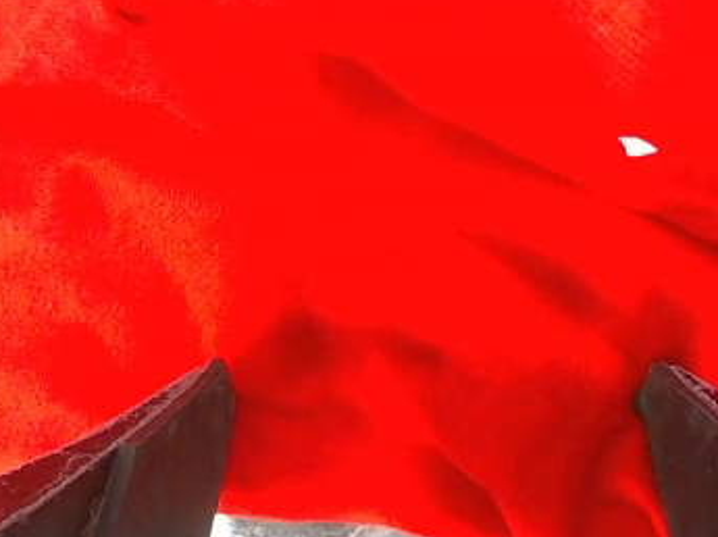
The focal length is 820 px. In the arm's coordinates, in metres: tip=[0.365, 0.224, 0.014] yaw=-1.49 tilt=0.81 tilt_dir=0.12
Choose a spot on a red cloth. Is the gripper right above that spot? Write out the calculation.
Red cloth: at (265, 73)
Spot straight below the gripper: (437, 388)
Error right in the picture ≈ -0.029 m
Error up in the picture ≈ 0.056 m
Picture right, in the arm's axes = (cos(yaw), sin(yaw)) = (cos(-1.49), sin(-1.49)) = (0.081, -0.997)
Picture up, in the arm's axes = (-sin(yaw), cos(yaw)) = (0.997, 0.081)
Move = error right · picture right + error up · picture up = -0.029 · (0.081, -0.997) + 0.056 · (0.997, 0.081) = (0.053, 0.033) m
New position = tip + move = (0.365, 0.224) + (0.053, 0.033) = (0.418, 0.257) m
Distance to move = √(0.053² + 0.033²) = 0.062 m
Lined up (within 0.02 m)? 0.062 ≥ 0.02, so no
